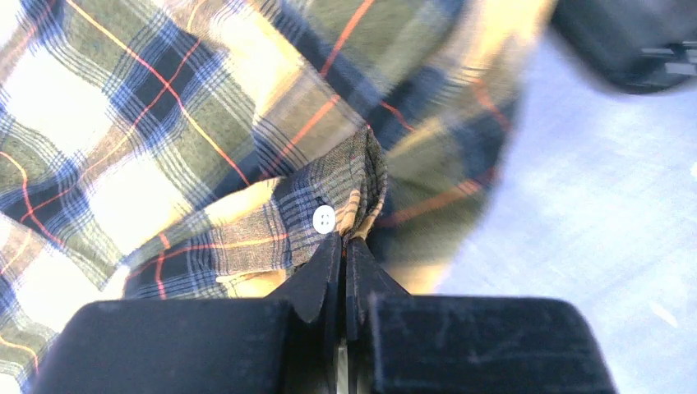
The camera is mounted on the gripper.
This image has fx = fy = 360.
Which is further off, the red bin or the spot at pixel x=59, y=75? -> not in frame
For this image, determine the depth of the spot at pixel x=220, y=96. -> approximately 8.8 inches
